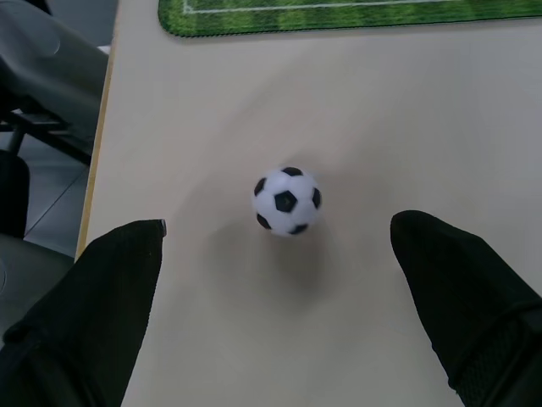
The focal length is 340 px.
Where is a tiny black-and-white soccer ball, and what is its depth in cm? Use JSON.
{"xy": [286, 198], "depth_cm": 10.5}
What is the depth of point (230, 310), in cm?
10.8
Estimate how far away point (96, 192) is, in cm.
12.9
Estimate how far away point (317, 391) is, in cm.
9.5
